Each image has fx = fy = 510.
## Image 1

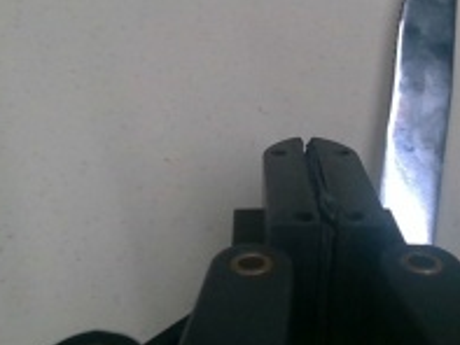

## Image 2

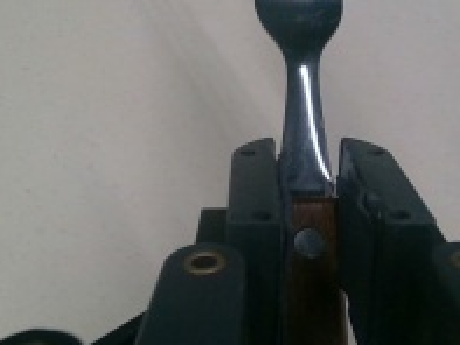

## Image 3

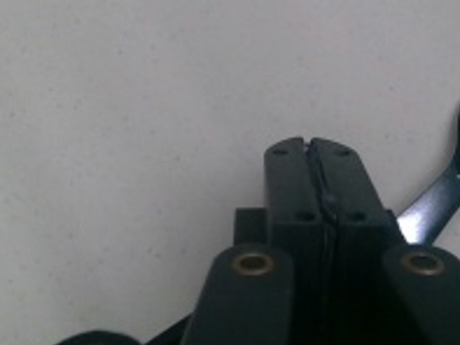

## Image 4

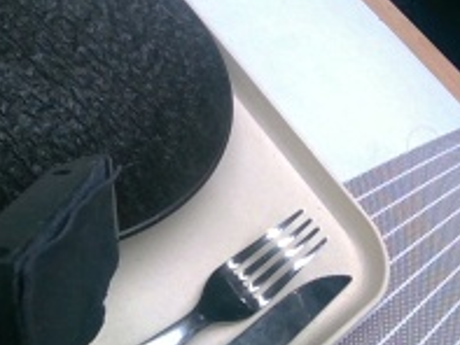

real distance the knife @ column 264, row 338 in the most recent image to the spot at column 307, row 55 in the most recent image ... 8 inches.
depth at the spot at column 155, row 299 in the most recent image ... 8 inches.
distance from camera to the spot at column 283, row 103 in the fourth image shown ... 12 inches.
